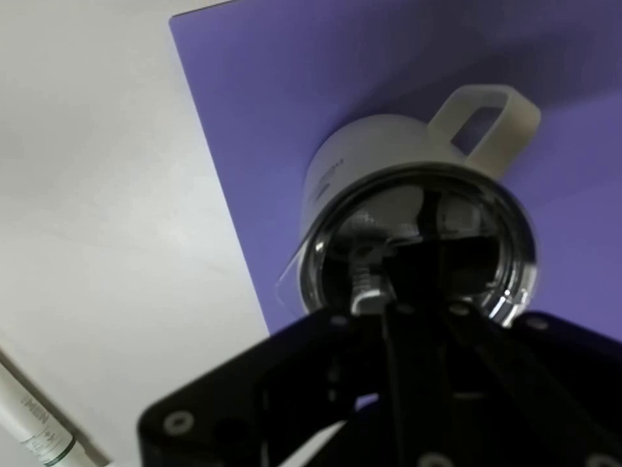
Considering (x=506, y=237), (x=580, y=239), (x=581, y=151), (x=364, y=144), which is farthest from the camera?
(x=580, y=239)

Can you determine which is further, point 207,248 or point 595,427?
point 207,248

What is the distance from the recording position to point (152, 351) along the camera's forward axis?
0.306 m

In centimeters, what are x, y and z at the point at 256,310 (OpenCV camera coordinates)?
(-3.3, 4.7, 29.3)

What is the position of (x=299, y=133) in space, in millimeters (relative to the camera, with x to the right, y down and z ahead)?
(-6, -52, 248)

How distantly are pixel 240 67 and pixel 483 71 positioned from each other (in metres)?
0.120

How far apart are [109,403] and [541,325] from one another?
297 millimetres

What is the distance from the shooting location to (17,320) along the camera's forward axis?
29.7cm

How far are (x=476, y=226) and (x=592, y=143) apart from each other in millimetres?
126

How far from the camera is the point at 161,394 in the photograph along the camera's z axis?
320 mm

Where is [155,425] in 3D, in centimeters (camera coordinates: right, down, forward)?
(-2.7, 3.4, 8.4)

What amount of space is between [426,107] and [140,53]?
14.4 centimetres

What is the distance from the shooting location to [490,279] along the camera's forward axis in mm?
176

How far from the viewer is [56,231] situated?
273mm

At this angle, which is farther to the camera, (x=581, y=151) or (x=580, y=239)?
(x=580, y=239)

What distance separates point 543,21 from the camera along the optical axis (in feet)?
0.740

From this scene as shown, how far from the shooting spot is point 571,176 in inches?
10.07

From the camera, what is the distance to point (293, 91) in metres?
0.239

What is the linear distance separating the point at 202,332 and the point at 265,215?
90mm

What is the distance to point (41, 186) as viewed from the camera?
0.262 metres

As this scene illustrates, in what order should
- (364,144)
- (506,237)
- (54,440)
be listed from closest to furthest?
(506,237) < (364,144) < (54,440)

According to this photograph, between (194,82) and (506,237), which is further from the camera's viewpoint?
(194,82)

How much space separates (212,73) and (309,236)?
0.388 feet
